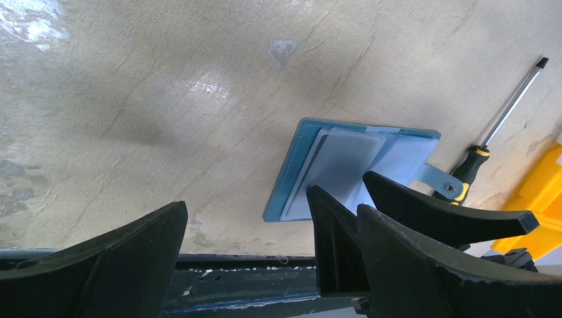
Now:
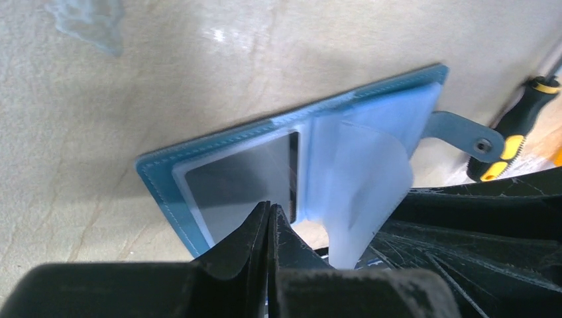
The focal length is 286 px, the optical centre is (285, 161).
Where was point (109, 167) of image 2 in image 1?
[240, 130]
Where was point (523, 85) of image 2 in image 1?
[468, 149]
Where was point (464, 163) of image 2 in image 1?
hidden
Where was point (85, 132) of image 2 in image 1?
[244, 105]
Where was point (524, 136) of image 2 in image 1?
[469, 184]
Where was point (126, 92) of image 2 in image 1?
[274, 89]
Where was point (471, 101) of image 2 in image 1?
[437, 151]
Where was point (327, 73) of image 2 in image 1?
[364, 107]
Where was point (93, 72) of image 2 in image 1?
[267, 74]
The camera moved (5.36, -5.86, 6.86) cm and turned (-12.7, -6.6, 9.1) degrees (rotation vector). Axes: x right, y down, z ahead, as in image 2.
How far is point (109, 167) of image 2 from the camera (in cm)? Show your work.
Match in image 1: (240, 130)
Lens distortion: small
Without the rotation = (240, 130) rotated by (12.7, 6.6, -9.1) degrees = (262, 70)
Disparity in x = 262 - 109 = 153 px
Pixels from centre = 262 - 285 = -23 px
Depth = (focal length × move right - pixels from centre × move ahead) / disparity = (286 × 5.36 - (-23) × 6.86) / 153 = (1532.96 - (-157.78)) / 153 = 1690.74 / 153 = 11.1 cm
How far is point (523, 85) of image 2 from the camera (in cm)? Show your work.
Match in image 1: (468, 149)
Lens distortion: small
Without the rotation = (468, 149) rotated by (12.7, 6.6, -9.1) degrees = (519, 44)
Disparity in y = 44 - 85 = -41 px
Pixels from centre = 44 - 161 = -117 px
Depth = (focal length × move down - pixels from centre × move ahead) / disparity = (286 × (-5.86) - (-117) × 6.86) / (-41) = (-1675.96 - (-802.62)) / (-41) = -873.34 / (-41) = 21.3 cm
